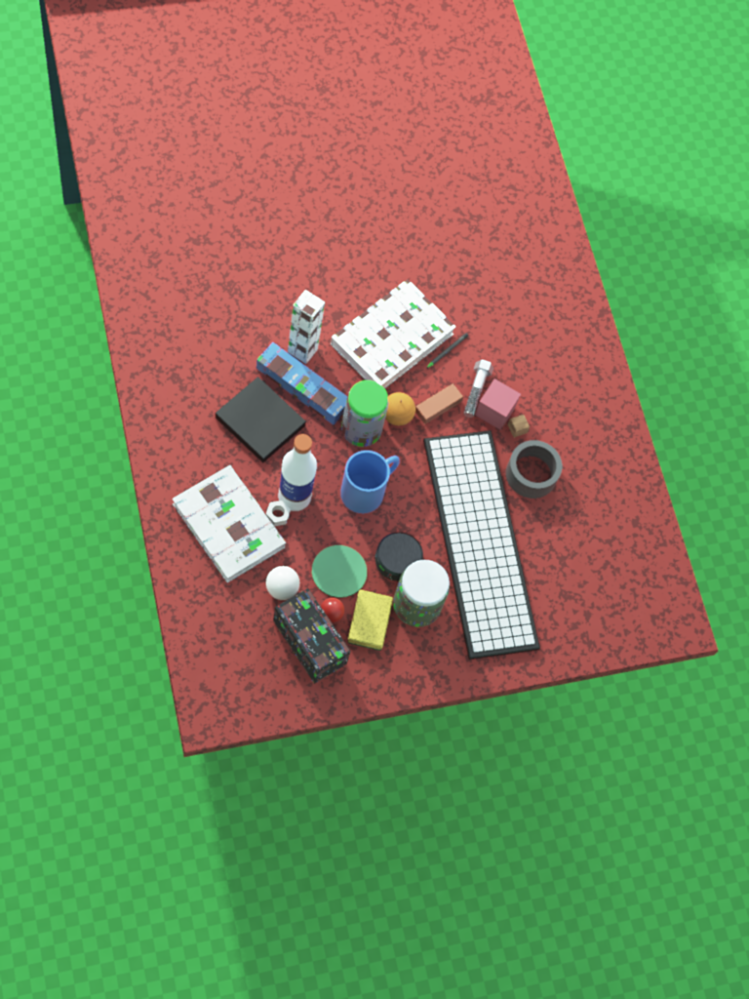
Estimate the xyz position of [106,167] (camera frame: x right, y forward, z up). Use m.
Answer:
(-0.529, 3.235, 0.656)

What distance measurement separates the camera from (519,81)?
3425 mm

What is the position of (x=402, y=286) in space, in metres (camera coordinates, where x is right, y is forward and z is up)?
(0.054, 3.163, 0.412)

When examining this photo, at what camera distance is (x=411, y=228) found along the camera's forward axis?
3.254 meters

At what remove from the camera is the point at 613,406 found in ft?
10.315

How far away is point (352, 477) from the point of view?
3022 millimetres

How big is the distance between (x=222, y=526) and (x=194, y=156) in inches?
31.85

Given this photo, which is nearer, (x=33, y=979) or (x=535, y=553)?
(x=535, y=553)

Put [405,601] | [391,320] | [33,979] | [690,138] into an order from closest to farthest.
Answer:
[405,601]
[391,320]
[33,979]
[690,138]

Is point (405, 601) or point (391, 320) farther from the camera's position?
point (391, 320)

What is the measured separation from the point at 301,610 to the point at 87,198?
0.966 meters

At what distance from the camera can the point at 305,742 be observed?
3.648 m

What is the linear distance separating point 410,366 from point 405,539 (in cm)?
37.1

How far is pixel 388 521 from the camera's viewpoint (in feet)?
9.840

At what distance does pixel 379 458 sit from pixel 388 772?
3.210 feet

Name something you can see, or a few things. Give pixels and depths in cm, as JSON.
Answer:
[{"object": "jar", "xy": [365, 414], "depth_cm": 293.2}]

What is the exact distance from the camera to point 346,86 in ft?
11.069

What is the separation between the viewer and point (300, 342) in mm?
3052
